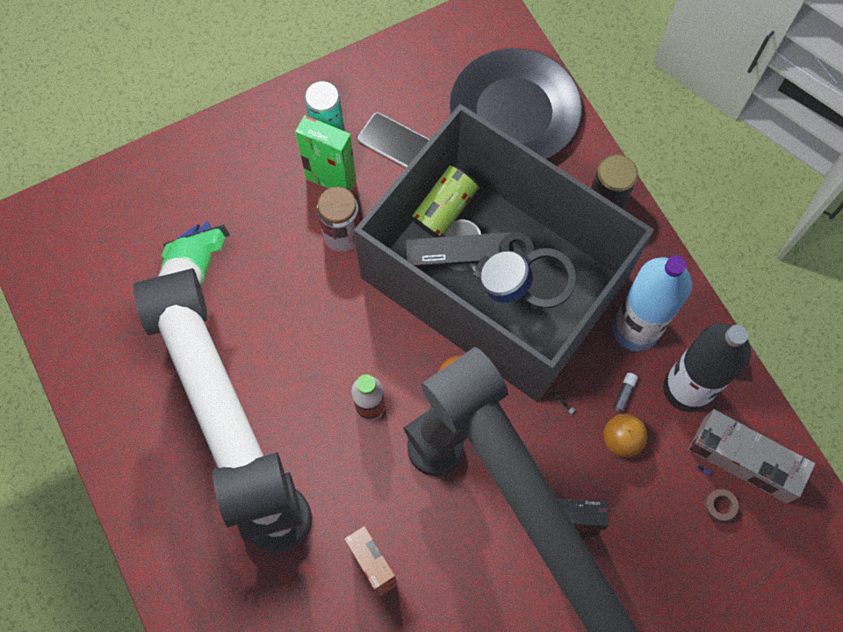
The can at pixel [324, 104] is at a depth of 1.91 m.
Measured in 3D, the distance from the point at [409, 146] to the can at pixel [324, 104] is 0.20 m.
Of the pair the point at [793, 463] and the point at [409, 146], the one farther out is the point at [409, 146].
